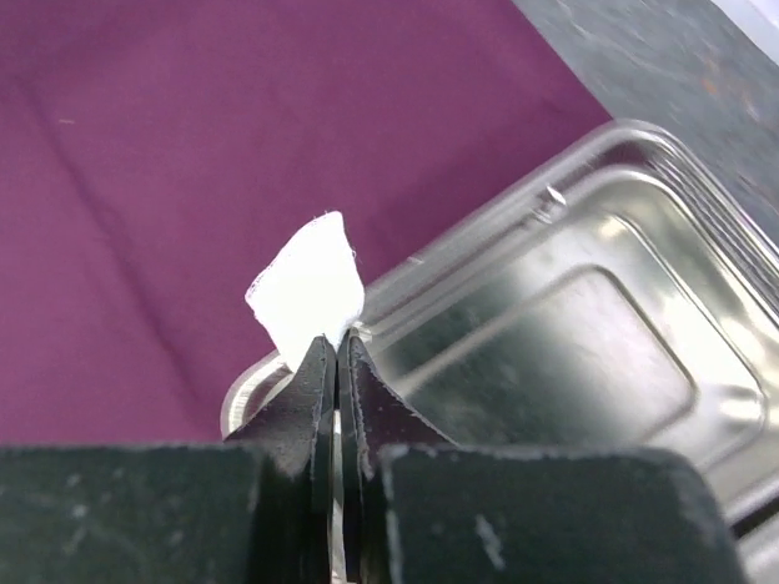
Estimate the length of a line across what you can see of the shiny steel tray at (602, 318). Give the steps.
Real span ≈ 17.5 cm
Edge pixels: (486, 205), (750, 510)
Span in pixels = √((750 − 486)² + (510 − 205)²) = 403 px
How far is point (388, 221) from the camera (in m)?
0.326
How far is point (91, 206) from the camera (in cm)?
35.0
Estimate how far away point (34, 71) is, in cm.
37.3
